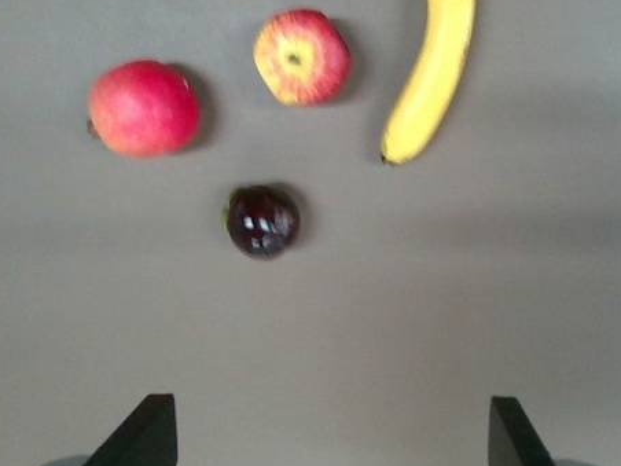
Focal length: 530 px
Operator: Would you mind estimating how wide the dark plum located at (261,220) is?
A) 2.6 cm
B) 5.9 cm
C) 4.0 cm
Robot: B
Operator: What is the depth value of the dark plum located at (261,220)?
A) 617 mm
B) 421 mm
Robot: B
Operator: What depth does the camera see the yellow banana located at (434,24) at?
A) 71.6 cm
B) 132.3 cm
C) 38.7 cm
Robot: C
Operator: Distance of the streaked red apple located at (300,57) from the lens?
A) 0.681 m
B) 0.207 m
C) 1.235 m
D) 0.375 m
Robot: D
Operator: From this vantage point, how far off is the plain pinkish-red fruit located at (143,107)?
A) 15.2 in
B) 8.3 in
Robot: A
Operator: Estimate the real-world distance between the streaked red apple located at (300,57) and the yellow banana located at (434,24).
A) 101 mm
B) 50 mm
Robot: A
